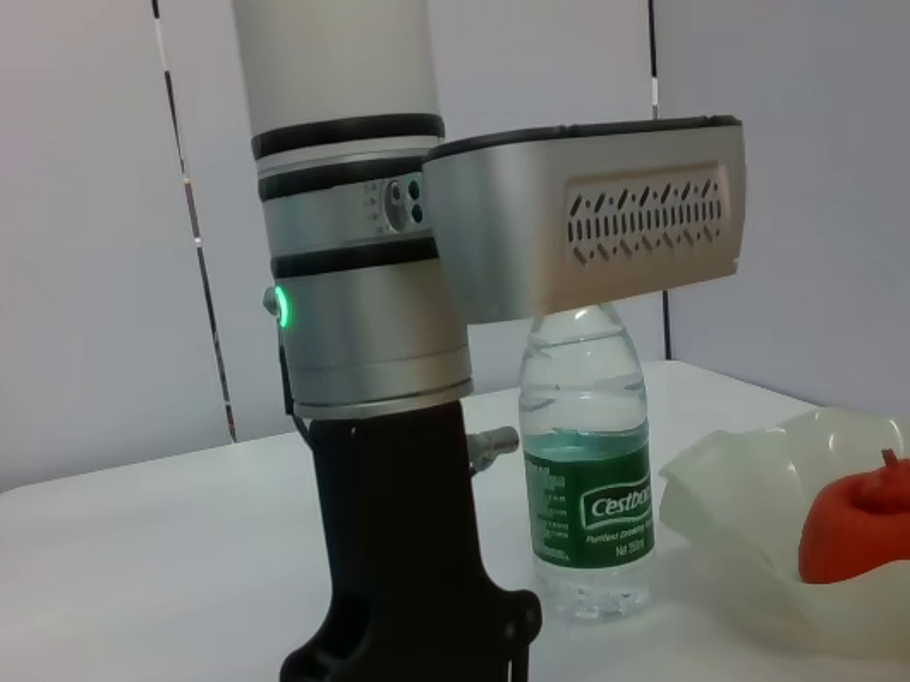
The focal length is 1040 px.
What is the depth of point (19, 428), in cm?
86.3
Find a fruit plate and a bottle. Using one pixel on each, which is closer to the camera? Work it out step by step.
Fruit plate: at (742, 490), depth ≈ 55.3 cm
Bottle: at (581, 399), depth ≈ 47.8 cm
Comparison: 47.8 < 55.3
Answer: bottle
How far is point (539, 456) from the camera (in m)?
0.493
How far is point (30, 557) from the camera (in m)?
0.683
